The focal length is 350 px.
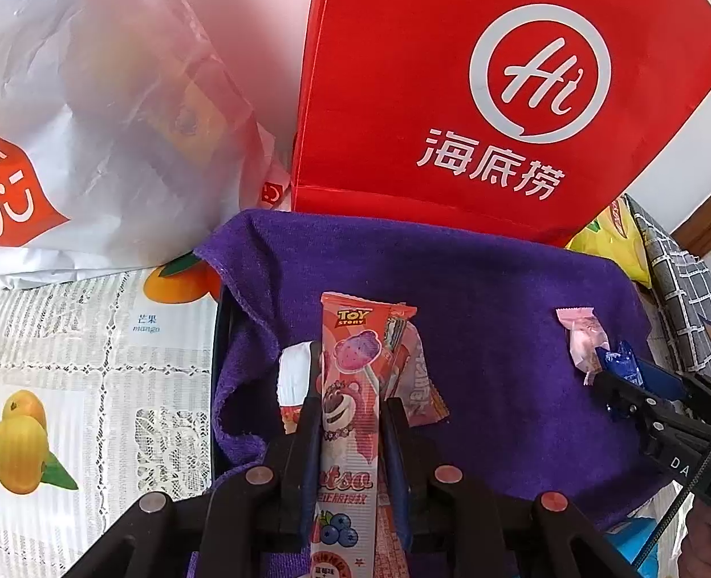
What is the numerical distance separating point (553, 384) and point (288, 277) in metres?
0.196

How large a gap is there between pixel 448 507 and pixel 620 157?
0.228 metres

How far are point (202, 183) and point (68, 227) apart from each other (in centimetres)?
7.5

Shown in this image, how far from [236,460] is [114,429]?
82 mm

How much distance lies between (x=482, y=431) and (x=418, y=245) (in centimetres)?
12.3

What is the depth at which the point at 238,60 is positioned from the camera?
20.0 centimetres

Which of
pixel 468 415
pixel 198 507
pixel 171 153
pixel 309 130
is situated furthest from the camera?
pixel 468 415

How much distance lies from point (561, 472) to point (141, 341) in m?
0.276

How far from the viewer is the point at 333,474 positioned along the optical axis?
9.2 centimetres

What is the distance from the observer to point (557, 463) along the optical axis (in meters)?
0.183

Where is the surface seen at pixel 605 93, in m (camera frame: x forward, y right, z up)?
(0.132, 0.135, 0.110)

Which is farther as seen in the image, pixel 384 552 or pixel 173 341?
pixel 173 341

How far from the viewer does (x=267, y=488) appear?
2.63 inches

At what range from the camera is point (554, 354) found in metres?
0.227

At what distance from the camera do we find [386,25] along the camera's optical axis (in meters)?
0.116

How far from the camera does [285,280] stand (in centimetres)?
20.8

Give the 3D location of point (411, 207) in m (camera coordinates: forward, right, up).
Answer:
(0.214, 0.035, 0.051)

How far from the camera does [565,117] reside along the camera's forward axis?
15.1 cm

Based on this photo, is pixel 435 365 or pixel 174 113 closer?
pixel 174 113

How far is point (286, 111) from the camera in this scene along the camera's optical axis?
0.805 feet

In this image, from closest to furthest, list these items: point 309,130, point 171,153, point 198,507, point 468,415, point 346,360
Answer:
point 198,507, point 346,360, point 171,153, point 309,130, point 468,415

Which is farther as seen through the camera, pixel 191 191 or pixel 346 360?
pixel 191 191

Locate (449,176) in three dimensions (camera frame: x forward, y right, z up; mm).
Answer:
(193, 54, 66)
